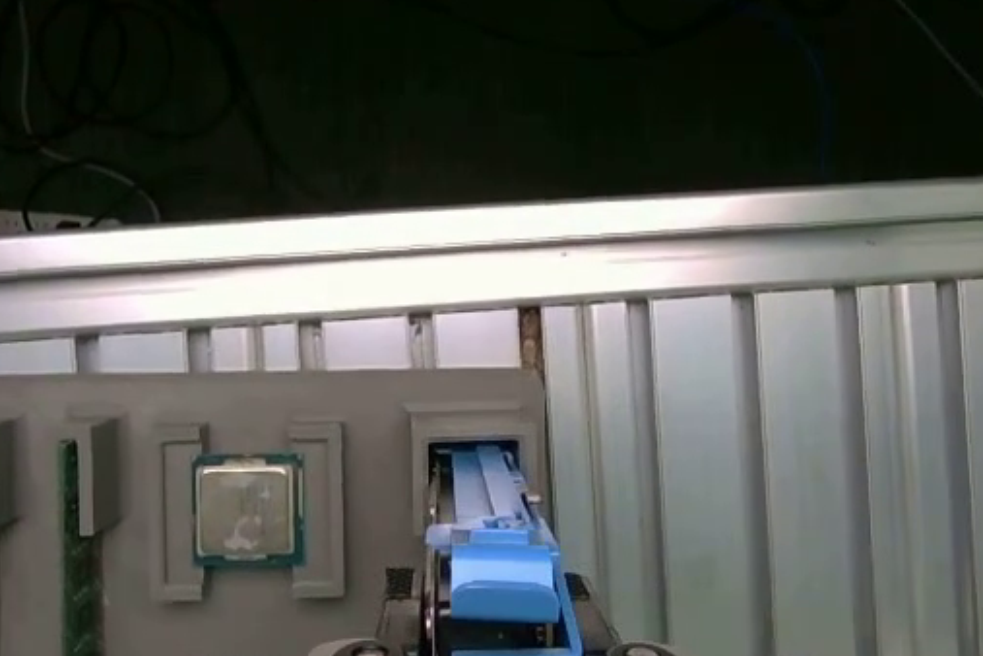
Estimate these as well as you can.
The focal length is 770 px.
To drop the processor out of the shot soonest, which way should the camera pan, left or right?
right
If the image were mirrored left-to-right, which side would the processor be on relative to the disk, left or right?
right
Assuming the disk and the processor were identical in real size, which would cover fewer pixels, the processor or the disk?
the processor
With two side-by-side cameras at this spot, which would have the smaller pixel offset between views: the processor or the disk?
the processor
